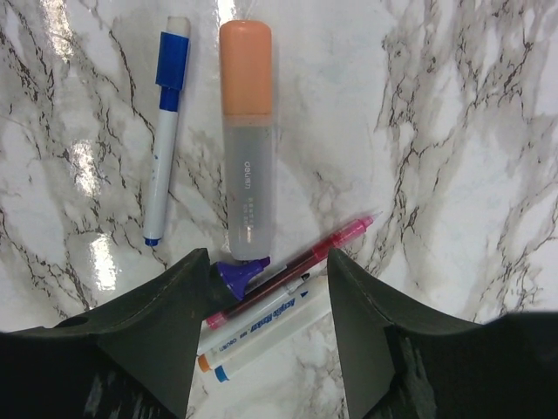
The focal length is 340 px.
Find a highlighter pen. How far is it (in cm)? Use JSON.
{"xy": [245, 39], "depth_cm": 15.0}
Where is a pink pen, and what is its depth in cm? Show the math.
Pixel: (355, 229)
Opposite edges: (209, 326), (374, 215)
Apparent span = √((374 − 209)² + (326 − 215)²) = 199 px
True span ≈ 11.8 cm
Depth = focal length × true span / apparent span = 340 × 11.8 / 199 = 20.2 cm
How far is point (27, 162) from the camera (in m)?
0.17
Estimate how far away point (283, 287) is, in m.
0.20
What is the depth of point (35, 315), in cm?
19.0
